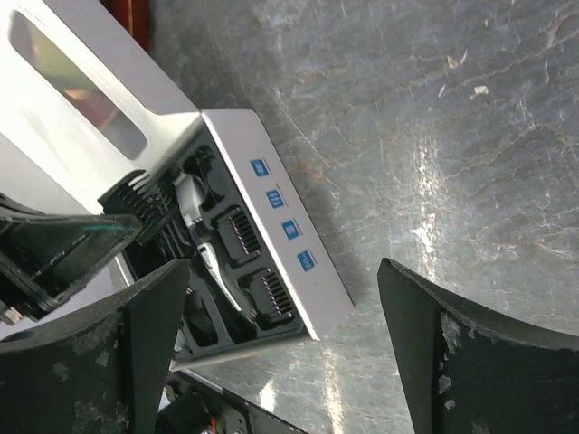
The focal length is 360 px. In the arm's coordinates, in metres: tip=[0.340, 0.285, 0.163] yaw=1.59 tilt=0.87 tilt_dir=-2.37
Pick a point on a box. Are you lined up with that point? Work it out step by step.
Box: pixel (97, 117)
Going straight down, the gripper lands at: (411, 202)
Offset right in the picture ≈ -0.279 m
Offset up in the picture ≈ 0.064 m
Picture right, in the arm's axes = (cos(yaw), sin(yaw)) = (cos(1.59), sin(1.59)) = (-0.019, 1.000)
Picture up, in the arm's axes = (-sin(yaw), cos(yaw)) = (-1.000, -0.019)
Move = offset right * picture right + offset up * picture up = -0.279 * (-0.019, 1.000) + 0.064 * (-1.000, -0.019) = (-0.059, -0.280) m
New position = tip + move = (0.340, 0.285) + (-0.059, -0.280) = (0.281, 0.005) m
Length of the move = sqrt((-0.059)^2 + (-0.280)^2) = 0.286 m
Lined up (within 0.02 m)? 0.286 >= 0.02, so no
